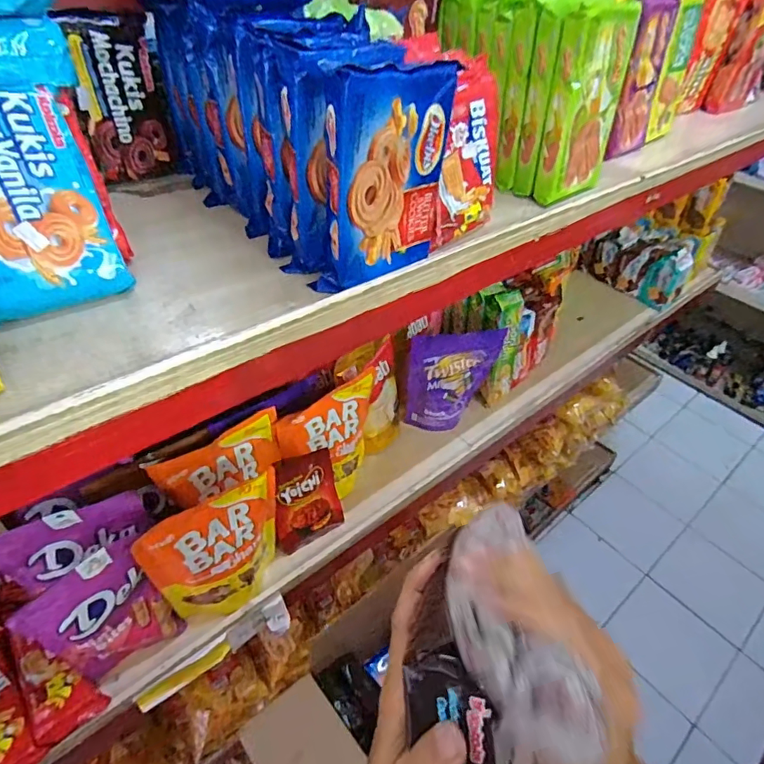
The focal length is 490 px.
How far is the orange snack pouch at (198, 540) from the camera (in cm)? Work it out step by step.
Edge pixels: (132, 554), (275, 482)
Real size ≈ 18.7 cm
Size in pixels = √((275 − 132)² + (554 − 482)²) = 160 px
Distance = focal length × real size / size in pixels = 490 × 18.7 / 160 = 57.3 cm
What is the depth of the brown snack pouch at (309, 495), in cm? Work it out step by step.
Edge pixels: (291, 457), (291, 554)
Real size ≈ 13.5 cm
Size in pixels = 554 − 457 = 97 px
Distance = focal length × real size / size in pixels = 490 × 13.5 / 97 = 68.2 cm
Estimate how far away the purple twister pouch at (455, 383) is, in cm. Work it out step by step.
Edge pixels: (407, 350), (502, 350)
Real size ≈ 15.9 cm
Size in pixels = 502 − 407 = 95 px
Distance = focal length × real size / size in pixels = 490 × 15.9 / 95 = 82.0 cm
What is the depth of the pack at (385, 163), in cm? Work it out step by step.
Edge pixels: (388, 63), (374, 279)
Real size ≈ 18.4 cm
Size in pixels = √((388 − 374)² + (279 − 63)²) = 216 px
Distance = focal length × real size / size in pixels = 490 × 18.4 / 216 = 41.7 cm
